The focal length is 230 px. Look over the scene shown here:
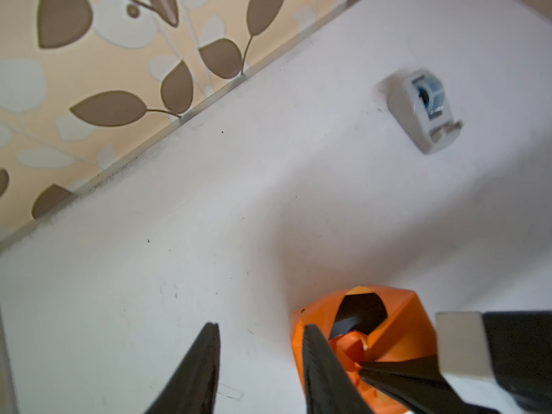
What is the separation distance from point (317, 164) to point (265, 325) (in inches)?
10.35

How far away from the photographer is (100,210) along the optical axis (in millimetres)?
439

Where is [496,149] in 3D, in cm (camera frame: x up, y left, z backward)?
(8.4, -34.6, -38.3)

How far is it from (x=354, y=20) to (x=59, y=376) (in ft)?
2.73

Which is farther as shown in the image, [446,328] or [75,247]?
[75,247]

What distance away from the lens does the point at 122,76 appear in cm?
37.5

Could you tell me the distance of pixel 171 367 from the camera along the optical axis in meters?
0.35

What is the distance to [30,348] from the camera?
38.7cm

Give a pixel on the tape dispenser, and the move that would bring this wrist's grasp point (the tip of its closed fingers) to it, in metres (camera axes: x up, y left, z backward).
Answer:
(424, 107), offset (0.194, -0.234, -0.276)

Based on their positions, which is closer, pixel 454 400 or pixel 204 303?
pixel 454 400

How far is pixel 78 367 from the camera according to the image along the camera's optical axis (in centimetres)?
36.8

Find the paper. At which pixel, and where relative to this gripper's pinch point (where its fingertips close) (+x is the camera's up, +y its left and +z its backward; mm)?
(408, 333), offset (-51, -120, -111)

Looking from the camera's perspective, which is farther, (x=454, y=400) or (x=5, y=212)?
(x=5, y=212)

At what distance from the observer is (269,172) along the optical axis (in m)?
0.42

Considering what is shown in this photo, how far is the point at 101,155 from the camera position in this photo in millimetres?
467

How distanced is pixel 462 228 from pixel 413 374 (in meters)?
0.27

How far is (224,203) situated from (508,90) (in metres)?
0.51

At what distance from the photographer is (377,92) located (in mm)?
433

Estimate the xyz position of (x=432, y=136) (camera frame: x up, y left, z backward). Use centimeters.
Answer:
(10.2, -23.9, -37.0)
